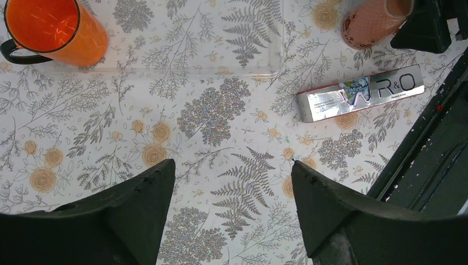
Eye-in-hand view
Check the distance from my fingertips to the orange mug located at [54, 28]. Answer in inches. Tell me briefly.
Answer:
About 15 inches from the orange mug located at [54, 28].
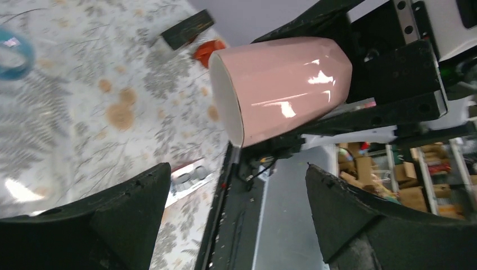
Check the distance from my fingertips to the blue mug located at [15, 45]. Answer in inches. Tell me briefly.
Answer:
About 14 inches from the blue mug located at [15, 45].
